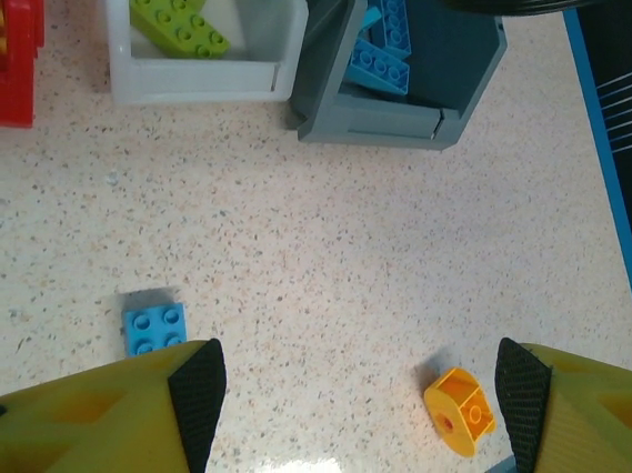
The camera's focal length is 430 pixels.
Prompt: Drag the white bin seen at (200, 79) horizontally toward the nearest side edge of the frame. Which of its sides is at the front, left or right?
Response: Left

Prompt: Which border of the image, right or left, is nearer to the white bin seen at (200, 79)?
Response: Left

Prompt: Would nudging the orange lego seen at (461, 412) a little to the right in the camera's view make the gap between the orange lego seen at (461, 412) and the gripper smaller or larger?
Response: Larger

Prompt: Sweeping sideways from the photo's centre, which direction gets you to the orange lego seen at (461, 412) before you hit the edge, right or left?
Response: Right

